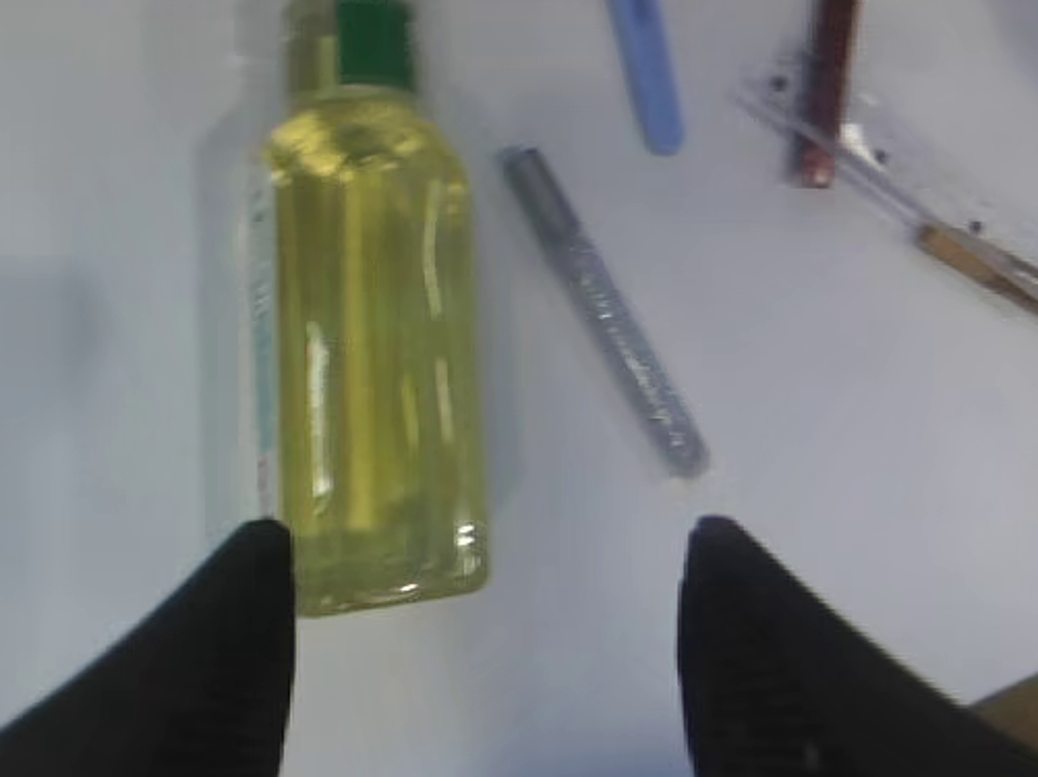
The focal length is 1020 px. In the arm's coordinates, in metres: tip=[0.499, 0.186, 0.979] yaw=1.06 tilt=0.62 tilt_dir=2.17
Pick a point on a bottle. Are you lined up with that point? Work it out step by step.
Bottle: pixel (365, 336)
Going straight down, the gripper lands at: (276, 535)
Offset right in the picture ≈ 0.014 m
Offset up in the picture ≈ 0.054 m
Picture right, in the arm's axes = (cos(yaw), sin(yaw)) = (cos(1.06), sin(1.06)) = (0.489, 0.872)
Picture up, in the arm's axes = (-sin(yaw), cos(yaw)) = (-0.872, 0.489)
Move = offset right * picture right + offset up * picture up = 0.014 * (0.489, 0.872) + 0.054 * (-0.872, 0.489) = (-0.040, 0.039) m
Goal = tip + move = (0.499, 0.186) + (-0.040, 0.039) = (0.459, 0.225) m
Length of the move = sqrt((-0.040)^2 + 0.039^2) = 0.056 m
Lined up (within 0.02 m)? 0.056 >= 0.02, so no
